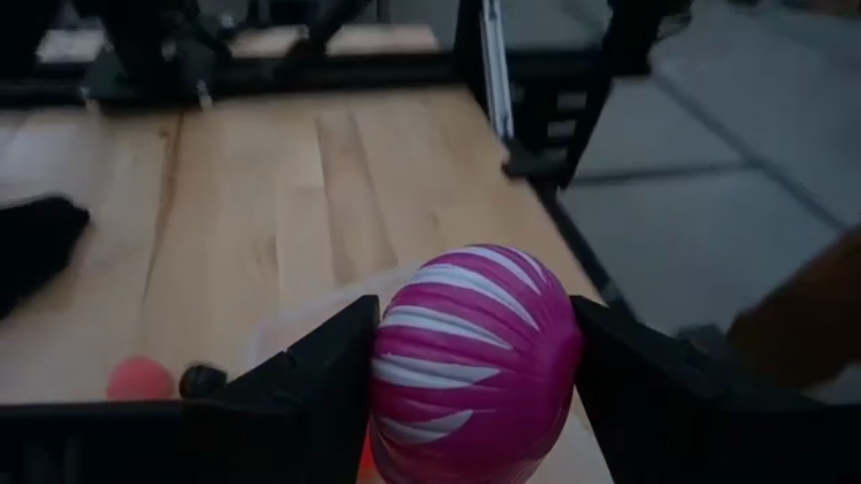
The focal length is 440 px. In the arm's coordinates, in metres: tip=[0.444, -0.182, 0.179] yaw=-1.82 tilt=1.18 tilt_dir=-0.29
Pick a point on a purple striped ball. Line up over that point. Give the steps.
Purple striped ball: at (474, 362)
Spot straight below the gripper: (474, 322)
Gap right in the picture ≈ -0.005 m
Gap up in the picture ≈ -0.023 m
Picture right, in the arm's axes = (cos(yaw), sin(yaw)) = (cos(-1.82), sin(-1.82)) = (-0.247, -0.969)
Picture up, in the arm's axes = (-sin(yaw), cos(yaw)) = (0.969, -0.247)
Move = gap right × picture right + gap up × picture up = -0.005 × (-0.247, -0.969) + (-0.023) × (0.969, -0.247) = (-0.021, 0.011) m
Target = tip + move = (0.444, -0.182) + (-0.021, 0.011) = (0.423, -0.171) m
Distance to move = √((-0.021)² + 0.011²) = 0.024 m
Already lined up (within 0.02 m)? 0.024 ≥ 0.02, so no
